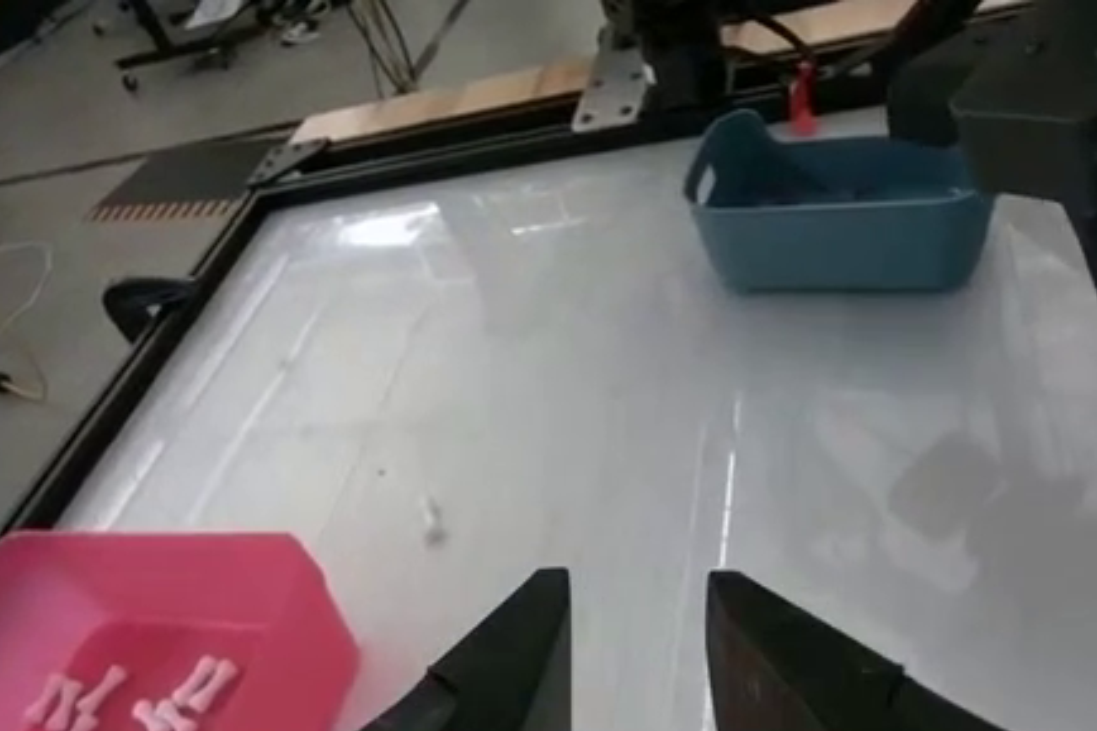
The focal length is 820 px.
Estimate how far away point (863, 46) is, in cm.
56.9
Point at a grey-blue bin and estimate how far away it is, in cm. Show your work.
Location: (853, 213)
Edge pixels: (688, 201), (992, 201)
Apparent span = 992 - 688 = 304 px
Physical span ~ 15.0 cm
Depth = focal length * physical span / apparent span = 820 * 15.0 / 304 = 40.5 cm
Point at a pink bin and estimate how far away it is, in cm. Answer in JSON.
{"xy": [72, 605], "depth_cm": 40.6}
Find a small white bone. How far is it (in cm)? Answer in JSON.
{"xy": [208, 696], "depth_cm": 36.5}
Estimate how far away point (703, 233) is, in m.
0.429
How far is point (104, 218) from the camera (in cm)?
304.8
